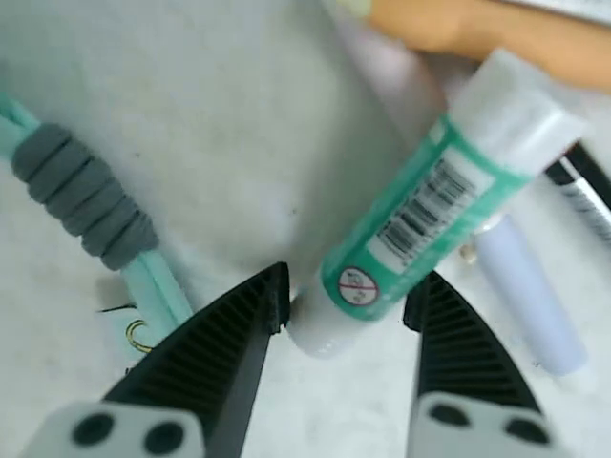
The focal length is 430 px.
Checking pixel (106, 426) against pixel (248, 408), the one with less depth is pixel (106, 426).
Pixel (372, 311) appears at a camera distance of 124 millimetres.
Of pixel (129, 414) and pixel (420, 63), the one in front from the camera's view is pixel (129, 414).
The estimated distance from pixel (372, 311) to pixel (389, 87) is 61 millimetres.
The z-distance from the camera to pixel (539, 383) is 157 millimetres.
The range from the camera to pixel (389, 87) is 107 millimetres.
The distance separating pixel (539, 383) and pixel (129, 414) is roughly 142 millimetres.
